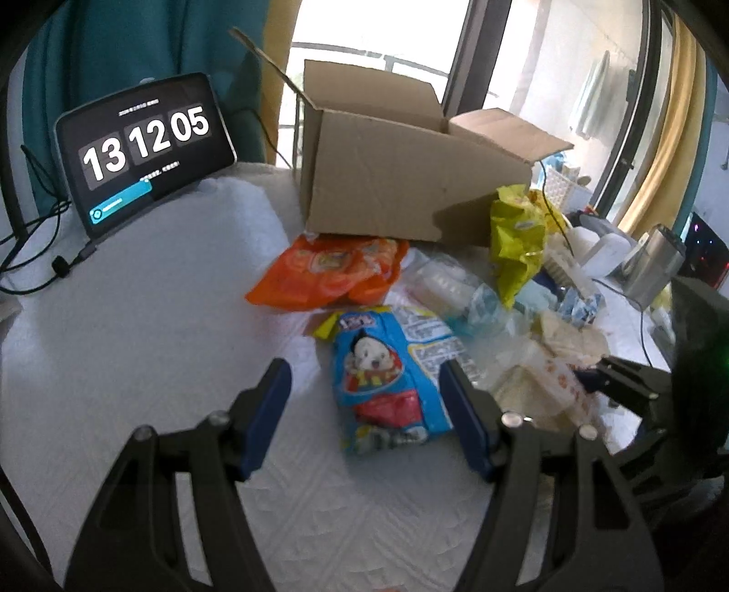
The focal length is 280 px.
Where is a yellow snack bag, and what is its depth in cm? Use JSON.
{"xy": [517, 221], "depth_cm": 20.5}
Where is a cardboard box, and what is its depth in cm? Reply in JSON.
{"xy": [386, 167], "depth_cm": 22.3}
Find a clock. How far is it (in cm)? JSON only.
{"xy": [153, 126], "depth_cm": 23.1}
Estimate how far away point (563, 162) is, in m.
0.420
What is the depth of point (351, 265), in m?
0.188
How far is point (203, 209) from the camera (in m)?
0.278
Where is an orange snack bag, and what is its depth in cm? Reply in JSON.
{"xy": [312, 276], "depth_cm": 18.2}
